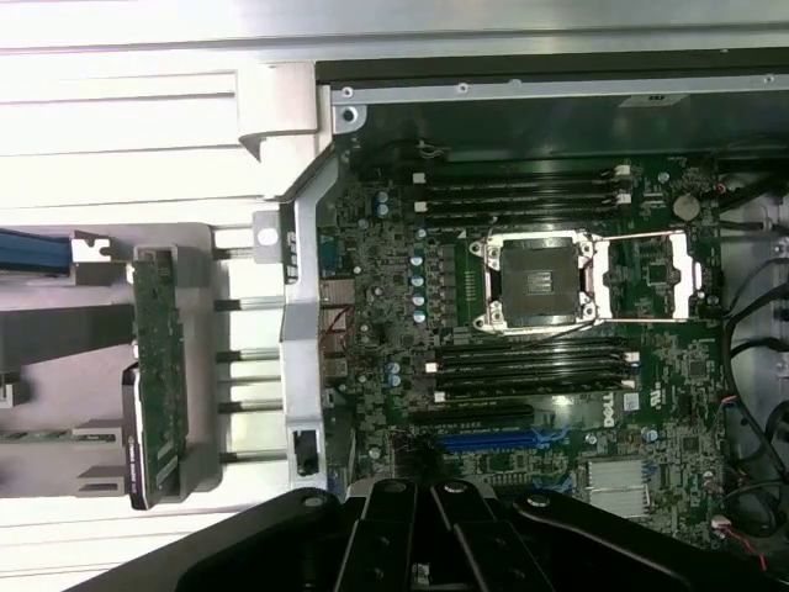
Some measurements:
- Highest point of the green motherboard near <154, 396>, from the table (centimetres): 8.3
